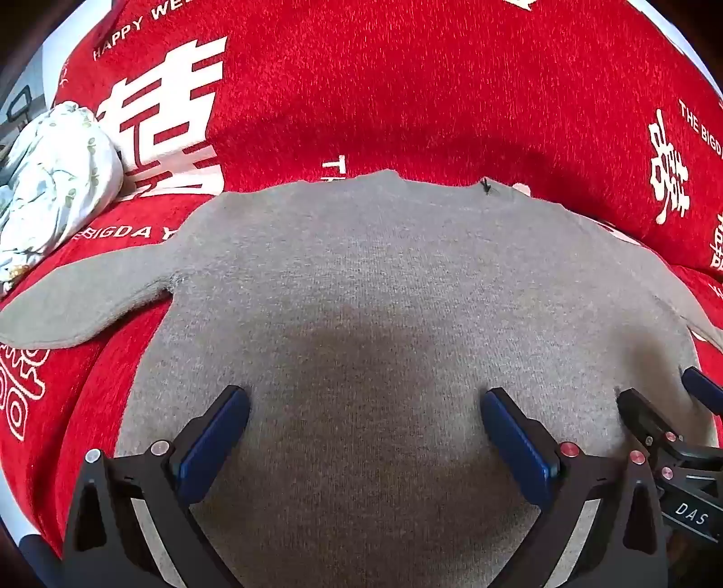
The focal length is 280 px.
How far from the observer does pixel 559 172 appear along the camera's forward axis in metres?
0.259

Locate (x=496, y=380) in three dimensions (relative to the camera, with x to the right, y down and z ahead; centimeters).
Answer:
(6.8, 3.6, 12.8)

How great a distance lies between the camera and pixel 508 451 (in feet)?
0.270

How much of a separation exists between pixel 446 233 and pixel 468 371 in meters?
0.127

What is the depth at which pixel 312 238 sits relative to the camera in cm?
20.5

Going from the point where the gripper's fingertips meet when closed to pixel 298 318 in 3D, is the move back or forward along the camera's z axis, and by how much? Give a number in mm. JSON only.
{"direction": "forward", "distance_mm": 22}

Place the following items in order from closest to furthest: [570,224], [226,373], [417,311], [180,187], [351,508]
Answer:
[351,508] → [226,373] → [417,311] → [570,224] → [180,187]

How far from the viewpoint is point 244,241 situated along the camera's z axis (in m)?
0.202

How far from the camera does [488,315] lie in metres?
0.157

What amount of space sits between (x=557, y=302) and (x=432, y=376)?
116 mm

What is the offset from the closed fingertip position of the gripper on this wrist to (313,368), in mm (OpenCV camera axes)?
(-25, -6, 2)

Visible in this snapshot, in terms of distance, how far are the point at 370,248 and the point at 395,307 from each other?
0.058 meters

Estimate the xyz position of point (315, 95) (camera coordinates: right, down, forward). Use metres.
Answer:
(-0.056, -0.244, 0.246)

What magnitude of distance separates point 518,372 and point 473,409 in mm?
36

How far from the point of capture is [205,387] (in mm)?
120

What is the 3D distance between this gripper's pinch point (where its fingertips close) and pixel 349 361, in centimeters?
1.3

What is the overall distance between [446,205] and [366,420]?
22.1 centimetres

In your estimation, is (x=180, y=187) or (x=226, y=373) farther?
(x=180, y=187)

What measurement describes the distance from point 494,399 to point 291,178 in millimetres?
359

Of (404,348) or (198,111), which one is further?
(198,111)

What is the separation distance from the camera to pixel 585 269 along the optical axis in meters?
0.189

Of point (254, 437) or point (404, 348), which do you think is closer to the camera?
point (254, 437)

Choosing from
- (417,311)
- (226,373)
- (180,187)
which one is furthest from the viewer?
(180,187)

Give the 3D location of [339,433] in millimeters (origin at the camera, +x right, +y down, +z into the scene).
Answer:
(-11, 54, 112)

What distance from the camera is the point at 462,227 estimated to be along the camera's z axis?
225mm

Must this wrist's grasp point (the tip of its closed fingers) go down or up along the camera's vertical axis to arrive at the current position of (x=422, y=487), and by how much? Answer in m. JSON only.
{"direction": "down", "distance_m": 0.038}

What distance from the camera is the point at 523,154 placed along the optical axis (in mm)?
257
